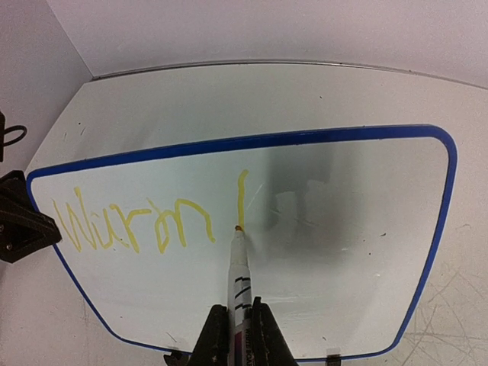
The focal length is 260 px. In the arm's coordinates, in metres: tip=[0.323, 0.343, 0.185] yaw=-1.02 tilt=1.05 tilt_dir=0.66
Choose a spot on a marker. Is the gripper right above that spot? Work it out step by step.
Marker: pixel (239, 301)
Spot straight below the gripper: (277, 326)
Offset right in the image ≈ 0.000 m
Offset up in the image ≈ 0.005 m
Image right, in the arm's axes = (cos(yaw), sin(yaw)) = (cos(-1.02), sin(-1.02)) = (0.523, -0.852)
Image up, in the arm's axes = (-sin(yaw), cos(yaw)) = (0.852, 0.523)
Move = offset right × image right + offset up × image up = 0.000 × (0.523, -0.852) + 0.005 × (0.852, 0.523) = (0.004, 0.003) m
Target = tip + move = (0.323, 0.343) + (0.004, 0.003) = (0.327, 0.346) m
Length of the move = √(0.004² + 0.003²) = 0.005 m
Lined up (within 0.02 m)? 0.005 < 0.02, so yes
